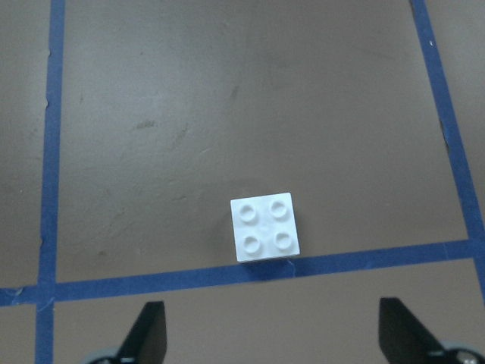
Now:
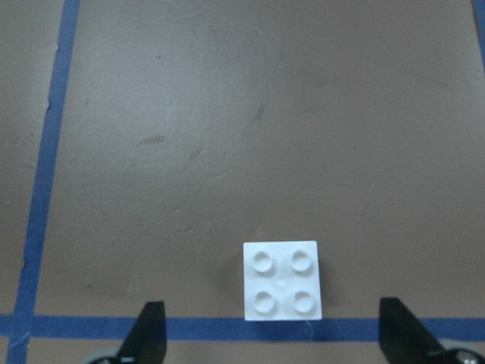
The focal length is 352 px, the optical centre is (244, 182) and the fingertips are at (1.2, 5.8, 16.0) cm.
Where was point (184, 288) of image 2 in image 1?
[184, 246]
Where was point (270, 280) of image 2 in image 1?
[255, 227]
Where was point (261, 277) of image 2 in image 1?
[248, 226]
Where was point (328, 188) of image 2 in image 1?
[297, 151]
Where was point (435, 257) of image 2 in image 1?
[390, 199]
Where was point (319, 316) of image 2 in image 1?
[297, 251]
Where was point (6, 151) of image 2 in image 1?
[14, 146]
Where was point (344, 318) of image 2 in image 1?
[319, 256]
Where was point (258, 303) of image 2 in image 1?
[247, 246]
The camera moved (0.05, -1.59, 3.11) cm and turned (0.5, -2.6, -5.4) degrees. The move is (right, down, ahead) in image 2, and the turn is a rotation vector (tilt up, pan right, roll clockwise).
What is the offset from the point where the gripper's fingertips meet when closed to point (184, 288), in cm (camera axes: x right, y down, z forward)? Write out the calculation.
Same point in image 1: (184, 246)
Lens distortion: small
Corrected for the turn = (184, 246) rotated by (-0.5, 2.6, 5.4) degrees = (194, 244)
Disparity in y = 244 - 288 = -44 px
Pixels from centre = 244 - 182 = 62 px
Depth = (focal length * move down - pixels from centre * move ahead) / disparity = (352 * (-1.59) - 62 * 3.11) / (-44) = (-559.68 - 192.82) / (-44) = -752.5 / (-44) = 17.1 cm
Right of the camera = (x - centre x) * depth / focal length = (184 - 244) * 17.1 / 352 = -2.9 cm
Down from the camera = (y - centre y) * depth / focal length = (288 - 182) * 17.1 / 352 = 5.1 cm
From the fingertips = (right, down, depth) - fingertips = (-2.9, 5.1, 17.1) - (1.2, 5.8, 16.0) = (-4.1, -0.7, 1.1) cm
Between the fingers? maybe
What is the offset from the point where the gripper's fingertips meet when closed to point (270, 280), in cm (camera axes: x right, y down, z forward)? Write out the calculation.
Same point in image 1: (255, 227)
Lens distortion: small
Corrected for the turn = (255, 227) rotated by (-0.5, 2.6, 5.4) degrees = (267, 232)
Disparity in y = 232 - 280 = -48 px
Pixels from centre = 232 - 182 = 50 px
Depth = (focal length * move down - pixels from centre * move ahead) / disparity = (352 * (-1.59) - 50 * 3.11) / (-48) = (-559.68 - 155.5) / (-48) = -715.18 / (-48) = 14.9 cm
Right of the camera = (x - centre x) * depth / focal length = (270 - 244) * 14.9 / 352 = 1.1 cm
Down from the camera = (y - centre y) * depth / focal length = (280 - 182) * 14.9 / 352 = 4.1 cm
From the fingertips = (right, down, depth) - fingertips = (1.1, 4.1, 14.9) - (1.2, 5.8, 16.0) = (-0.1, -1.7, -1.1) cm
Between the fingers? maybe
